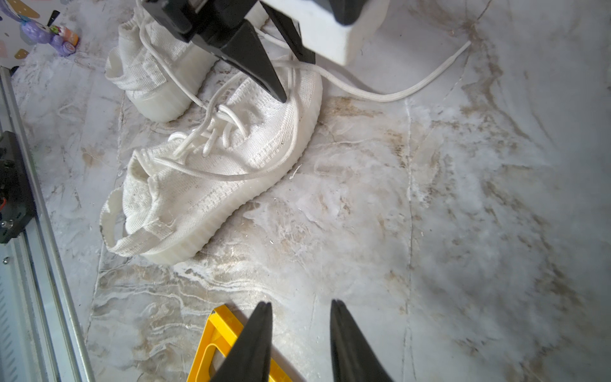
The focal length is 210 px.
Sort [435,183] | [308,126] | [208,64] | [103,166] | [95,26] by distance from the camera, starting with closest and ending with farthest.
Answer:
[435,183] < [308,126] < [208,64] < [103,166] < [95,26]

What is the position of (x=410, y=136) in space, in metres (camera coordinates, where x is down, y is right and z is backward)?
(-0.043, 0.094, -0.185)

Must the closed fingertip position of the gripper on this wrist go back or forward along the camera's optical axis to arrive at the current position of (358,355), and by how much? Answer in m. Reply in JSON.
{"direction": "back", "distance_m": 0.031}

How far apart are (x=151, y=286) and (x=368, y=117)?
0.923 ft

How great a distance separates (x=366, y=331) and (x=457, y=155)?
148 mm

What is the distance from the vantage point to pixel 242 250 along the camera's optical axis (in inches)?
8.32

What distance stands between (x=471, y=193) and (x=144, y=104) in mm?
332

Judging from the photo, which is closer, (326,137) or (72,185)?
(326,137)

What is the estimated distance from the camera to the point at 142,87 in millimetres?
228

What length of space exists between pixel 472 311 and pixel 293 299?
0.132 m

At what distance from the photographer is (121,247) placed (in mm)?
168

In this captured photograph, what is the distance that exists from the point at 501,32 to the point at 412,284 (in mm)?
207

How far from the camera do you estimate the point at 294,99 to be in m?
0.191

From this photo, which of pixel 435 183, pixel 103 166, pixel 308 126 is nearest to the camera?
pixel 435 183

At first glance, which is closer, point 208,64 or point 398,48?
point 398,48

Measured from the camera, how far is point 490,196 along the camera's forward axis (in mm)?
159

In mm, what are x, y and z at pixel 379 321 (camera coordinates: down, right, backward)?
(94, 61, -165)

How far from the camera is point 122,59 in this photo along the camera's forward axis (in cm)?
23.5

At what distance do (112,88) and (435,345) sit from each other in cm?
49.7

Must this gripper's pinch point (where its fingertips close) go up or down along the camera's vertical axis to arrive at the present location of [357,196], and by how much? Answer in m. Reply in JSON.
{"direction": "up", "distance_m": 0.045}

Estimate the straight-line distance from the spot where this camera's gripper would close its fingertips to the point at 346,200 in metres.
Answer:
0.111

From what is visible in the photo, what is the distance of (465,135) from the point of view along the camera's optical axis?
172mm

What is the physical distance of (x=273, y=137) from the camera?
188 millimetres

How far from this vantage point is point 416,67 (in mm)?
195

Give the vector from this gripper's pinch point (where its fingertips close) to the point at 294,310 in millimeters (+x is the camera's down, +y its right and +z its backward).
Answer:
(47, -6, -90)

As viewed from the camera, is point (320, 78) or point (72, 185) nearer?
point (320, 78)

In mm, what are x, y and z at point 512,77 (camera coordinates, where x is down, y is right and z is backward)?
(-83, 169, -170)
